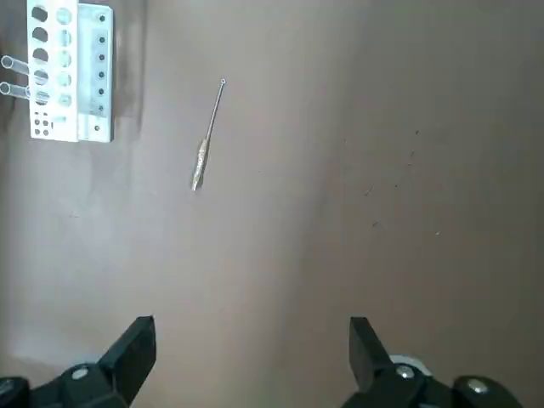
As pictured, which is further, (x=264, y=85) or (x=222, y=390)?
(x=222, y=390)

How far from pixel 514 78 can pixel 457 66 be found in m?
0.095

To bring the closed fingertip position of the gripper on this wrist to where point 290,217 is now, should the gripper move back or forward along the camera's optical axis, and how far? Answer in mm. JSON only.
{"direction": "forward", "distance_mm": 432}

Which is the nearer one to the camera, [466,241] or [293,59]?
[293,59]

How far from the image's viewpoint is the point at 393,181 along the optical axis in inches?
22.41

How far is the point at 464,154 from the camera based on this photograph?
557 millimetres

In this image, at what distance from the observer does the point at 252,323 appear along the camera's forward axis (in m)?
0.624

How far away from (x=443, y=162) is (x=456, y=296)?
0.809 ft

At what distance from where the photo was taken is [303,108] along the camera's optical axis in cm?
55.5

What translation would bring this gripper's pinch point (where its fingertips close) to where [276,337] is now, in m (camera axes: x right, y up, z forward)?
(0.015, -0.197, 0.471)

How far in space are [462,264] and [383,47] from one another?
403 millimetres

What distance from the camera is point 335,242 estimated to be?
0.591m

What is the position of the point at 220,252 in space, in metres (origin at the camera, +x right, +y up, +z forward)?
(-0.096, -0.087, 0.604)

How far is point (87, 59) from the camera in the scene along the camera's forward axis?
0.532 metres

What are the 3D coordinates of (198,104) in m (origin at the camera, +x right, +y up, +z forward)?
(-0.127, 0.172, 0.561)

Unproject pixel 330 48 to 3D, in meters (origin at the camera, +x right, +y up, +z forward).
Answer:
(0.094, 0.257, 0.538)

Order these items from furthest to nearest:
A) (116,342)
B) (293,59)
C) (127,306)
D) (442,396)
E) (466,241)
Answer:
(127,306) > (466,241) > (293,59) > (116,342) > (442,396)

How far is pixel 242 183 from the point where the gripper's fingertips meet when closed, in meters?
0.438

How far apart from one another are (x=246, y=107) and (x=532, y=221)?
0.536 m

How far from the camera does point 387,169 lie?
0.566 m

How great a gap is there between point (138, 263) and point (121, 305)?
9.4 cm

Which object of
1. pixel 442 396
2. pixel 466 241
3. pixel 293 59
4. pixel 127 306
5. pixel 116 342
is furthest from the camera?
pixel 127 306

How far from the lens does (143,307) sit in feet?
2.059

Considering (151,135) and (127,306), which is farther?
(127,306)

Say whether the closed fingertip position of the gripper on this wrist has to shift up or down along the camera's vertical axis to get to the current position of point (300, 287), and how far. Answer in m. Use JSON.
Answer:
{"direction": "down", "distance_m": 0.098}

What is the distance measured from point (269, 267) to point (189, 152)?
9.86 inches

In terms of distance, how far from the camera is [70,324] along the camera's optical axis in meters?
0.640
